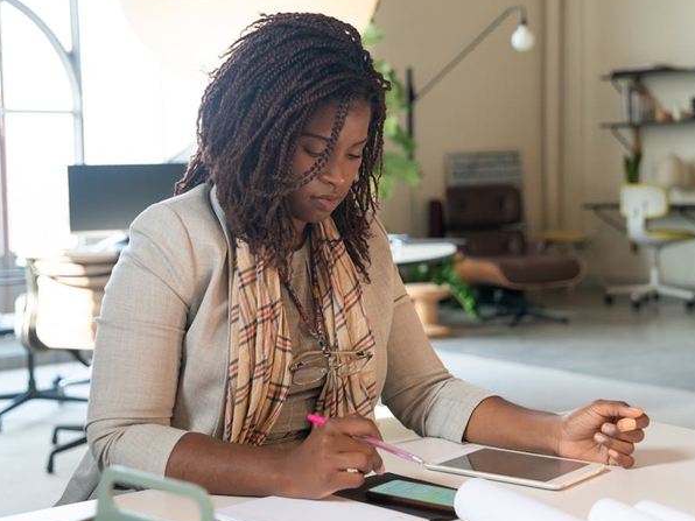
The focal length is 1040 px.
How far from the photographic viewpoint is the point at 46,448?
4395mm

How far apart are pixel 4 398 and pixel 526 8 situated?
6436 mm

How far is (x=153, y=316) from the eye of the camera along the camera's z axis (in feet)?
4.71

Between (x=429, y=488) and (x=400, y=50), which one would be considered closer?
(x=429, y=488)

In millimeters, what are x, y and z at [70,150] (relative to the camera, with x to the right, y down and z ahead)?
(-1925, -762, 7176)

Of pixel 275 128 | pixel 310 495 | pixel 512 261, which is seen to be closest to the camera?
pixel 310 495

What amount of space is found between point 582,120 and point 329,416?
8.59 metres

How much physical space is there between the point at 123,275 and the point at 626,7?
8.77 metres

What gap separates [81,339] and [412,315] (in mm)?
2842

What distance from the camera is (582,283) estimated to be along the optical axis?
9868mm

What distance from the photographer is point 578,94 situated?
32.0ft

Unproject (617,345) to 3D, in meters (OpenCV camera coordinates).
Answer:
(1.71, 0.54, 6.64)

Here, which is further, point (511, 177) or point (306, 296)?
point (511, 177)

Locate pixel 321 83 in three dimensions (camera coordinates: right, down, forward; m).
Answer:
(-0.04, -0.25, 1.48)

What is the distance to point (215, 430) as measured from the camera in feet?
4.92

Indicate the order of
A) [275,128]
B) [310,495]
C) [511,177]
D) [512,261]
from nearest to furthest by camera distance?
1. [310,495]
2. [275,128]
3. [512,261]
4. [511,177]

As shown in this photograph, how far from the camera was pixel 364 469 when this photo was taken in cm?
127

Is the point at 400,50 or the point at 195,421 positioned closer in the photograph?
the point at 195,421

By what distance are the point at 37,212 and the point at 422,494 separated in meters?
6.27

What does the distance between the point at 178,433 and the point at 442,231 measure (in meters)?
7.46

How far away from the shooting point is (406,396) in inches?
68.9

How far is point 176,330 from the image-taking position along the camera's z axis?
4.82ft

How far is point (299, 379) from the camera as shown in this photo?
1.58 m
